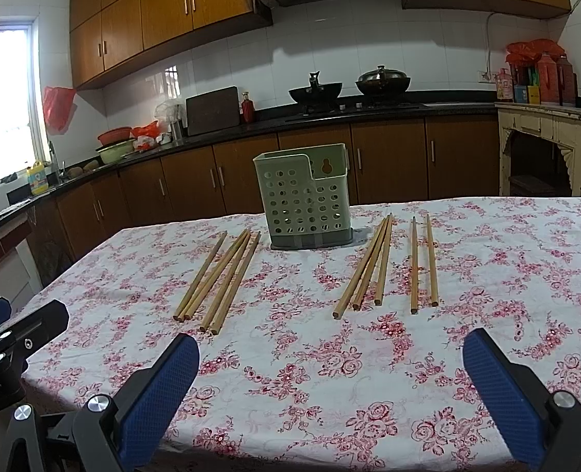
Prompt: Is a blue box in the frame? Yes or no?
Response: No

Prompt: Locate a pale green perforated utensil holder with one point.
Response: (307, 203)

